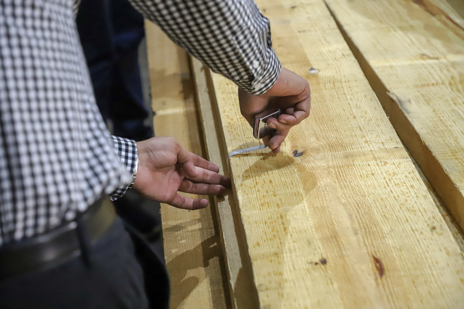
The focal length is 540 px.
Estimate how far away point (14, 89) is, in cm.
68.2
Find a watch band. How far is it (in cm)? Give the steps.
Position in the image: (134, 175)
Edges: (129, 188), (138, 159)
Apparent span = √((138 − 129)² + (188 − 159)²) = 30 px
Actual span ≈ 5.5 cm
Depth = focal length × actual span / apparent span = 540 × 5.5 / 30 = 99.0 cm
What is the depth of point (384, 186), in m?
0.97
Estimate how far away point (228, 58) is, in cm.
89.0
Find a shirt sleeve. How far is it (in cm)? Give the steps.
Position in the image: (126, 159)
Edges: (120, 197), (126, 138)
Apparent span = √((126 − 120)² + (197 − 138)²) = 59 px
Actual span ≈ 10.7 cm
Depth = focal length × actual span / apparent span = 540 × 10.7 / 59 = 97.9 cm
